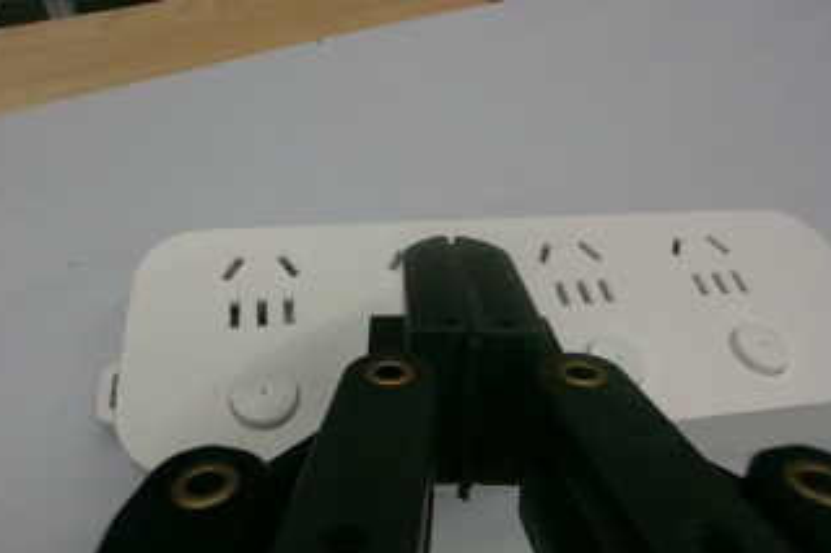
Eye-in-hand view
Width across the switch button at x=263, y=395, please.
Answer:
14 millimetres
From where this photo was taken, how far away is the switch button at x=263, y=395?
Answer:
123 millimetres
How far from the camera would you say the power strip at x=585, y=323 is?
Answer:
148 millimetres
